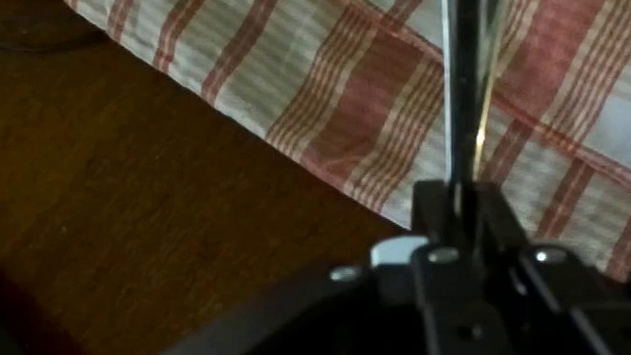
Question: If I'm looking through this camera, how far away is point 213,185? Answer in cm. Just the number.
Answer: 30.4

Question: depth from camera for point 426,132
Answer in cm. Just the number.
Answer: 28.3

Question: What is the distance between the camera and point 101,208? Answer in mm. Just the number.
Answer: 314

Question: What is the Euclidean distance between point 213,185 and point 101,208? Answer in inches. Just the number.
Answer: 2.1

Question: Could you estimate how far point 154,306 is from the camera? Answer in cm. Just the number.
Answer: 29.9

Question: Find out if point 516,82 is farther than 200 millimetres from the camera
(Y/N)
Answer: Y.

